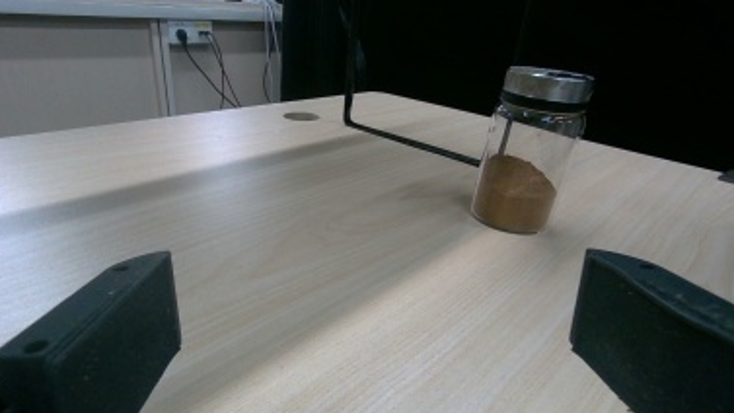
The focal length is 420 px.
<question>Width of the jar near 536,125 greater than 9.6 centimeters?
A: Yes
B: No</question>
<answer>B</answer>
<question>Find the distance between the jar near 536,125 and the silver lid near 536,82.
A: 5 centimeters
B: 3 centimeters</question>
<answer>B</answer>
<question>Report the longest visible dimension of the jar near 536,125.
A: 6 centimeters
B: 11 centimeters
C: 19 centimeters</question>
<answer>B</answer>
